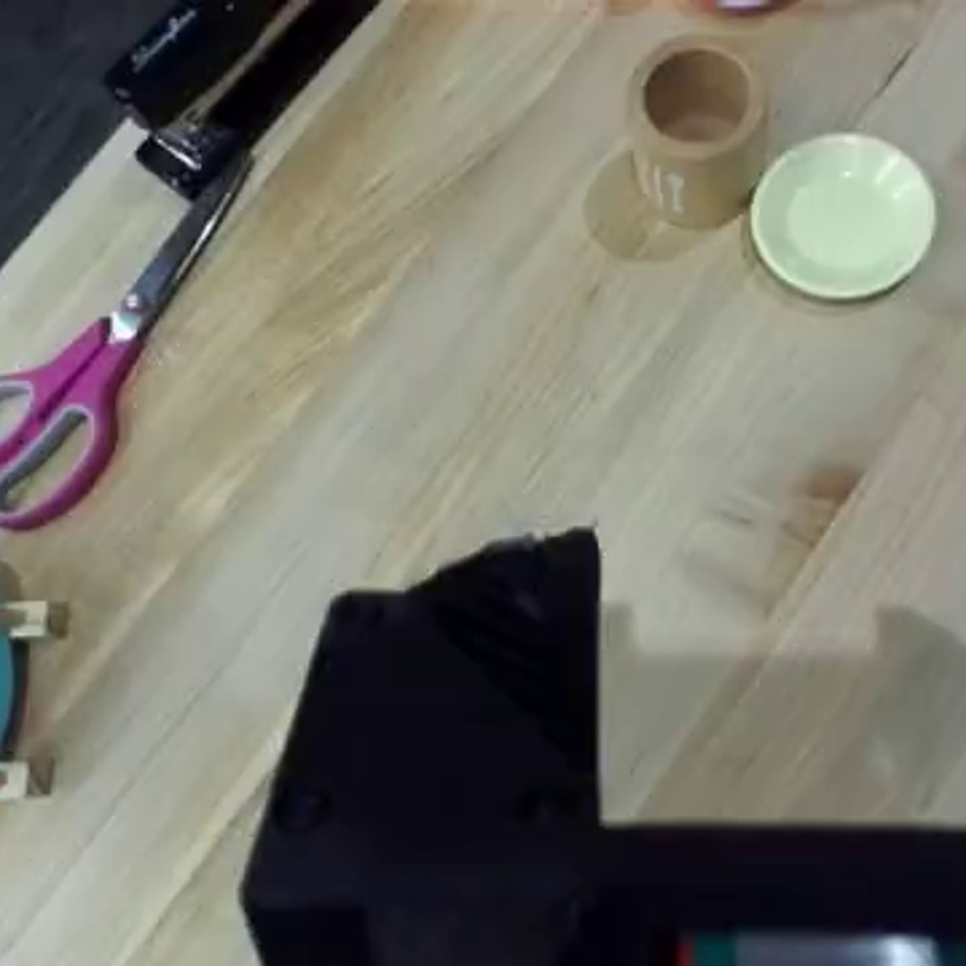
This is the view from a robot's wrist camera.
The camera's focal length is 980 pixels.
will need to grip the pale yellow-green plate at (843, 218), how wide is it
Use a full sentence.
A gripper closing on the pale yellow-green plate at (843, 218) needs an opening of about 7.8 cm.
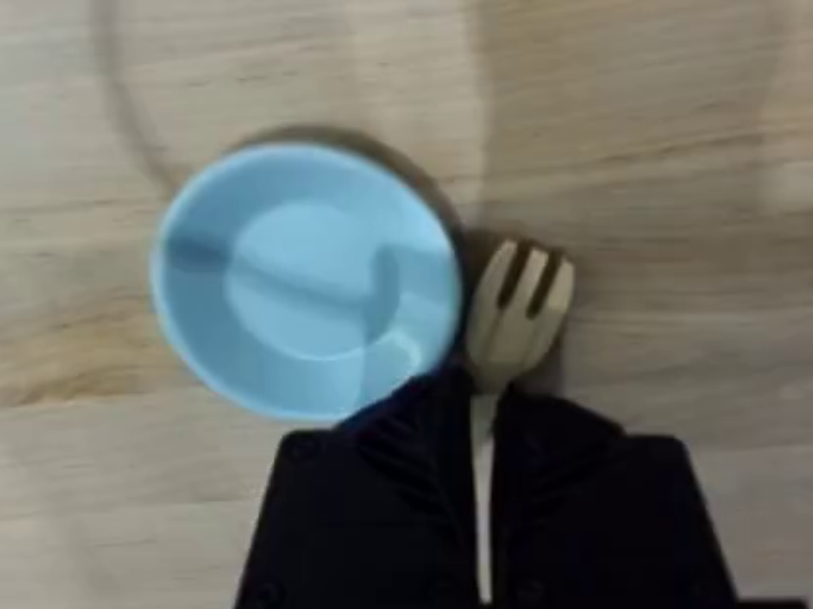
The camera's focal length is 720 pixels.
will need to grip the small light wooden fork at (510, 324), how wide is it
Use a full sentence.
A gripper closing on the small light wooden fork at (510, 324) needs an opening of about 2.6 cm.
